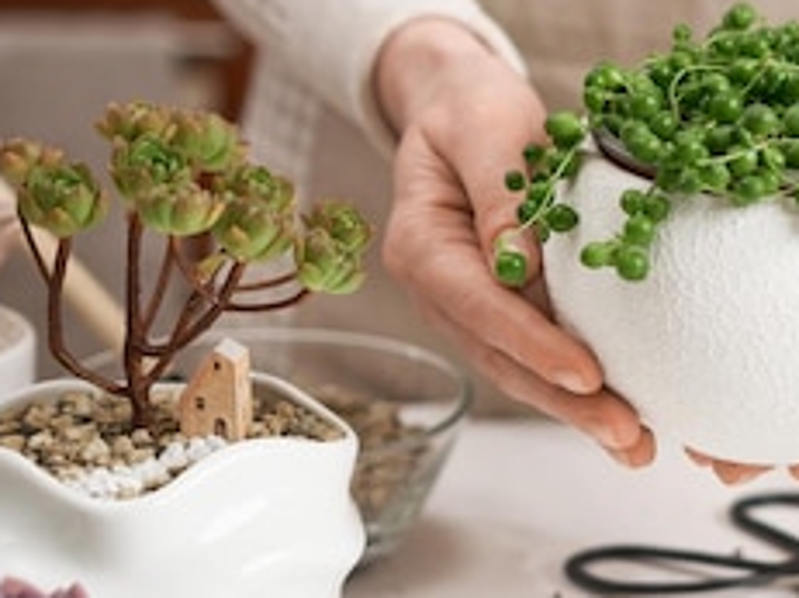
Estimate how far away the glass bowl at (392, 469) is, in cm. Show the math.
Edges: (243, 324), (381, 561)
True span ≈ 13.7 cm
Apparent span = √((381 - 243)² + (561 - 324)²) = 274 px
Focal length ≈ 2680 px
Distance from the camera = focal length × true span / apparent span = 2680 × 13.7 / 274 = 134.0 cm
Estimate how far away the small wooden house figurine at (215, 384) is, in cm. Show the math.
Edges: (225, 338), (225, 441)
True span ≈ 4.3 cm
Apparent span = 441 - 338 = 103 px
Distance from the camera = focal length × true span / apparent span = 2680 × 4.3 / 103 = 111.9 cm
